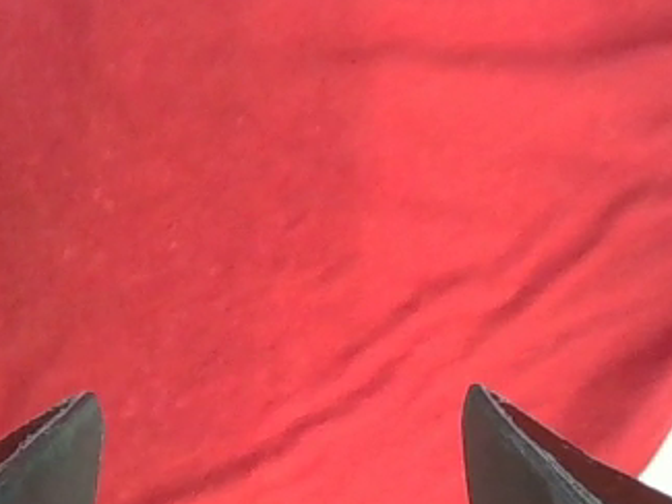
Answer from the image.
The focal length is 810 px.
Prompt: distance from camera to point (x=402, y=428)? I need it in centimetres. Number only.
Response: 32.6

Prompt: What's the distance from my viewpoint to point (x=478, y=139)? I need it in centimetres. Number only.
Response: 32.3

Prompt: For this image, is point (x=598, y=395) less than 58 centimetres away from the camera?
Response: yes

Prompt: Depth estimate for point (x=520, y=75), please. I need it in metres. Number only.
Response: 0.327

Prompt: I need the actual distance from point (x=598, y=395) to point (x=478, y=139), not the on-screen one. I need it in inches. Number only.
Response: 5.2

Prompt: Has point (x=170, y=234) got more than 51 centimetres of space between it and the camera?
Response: no

